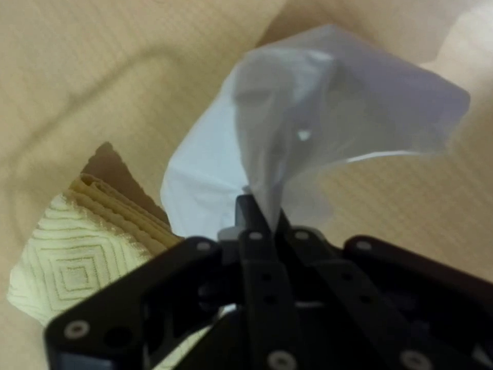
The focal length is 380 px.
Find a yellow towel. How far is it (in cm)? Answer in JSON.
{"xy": [98, 235], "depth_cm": 32.9}
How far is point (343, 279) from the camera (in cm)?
9.8
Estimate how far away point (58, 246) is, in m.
0.334
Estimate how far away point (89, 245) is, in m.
0.334
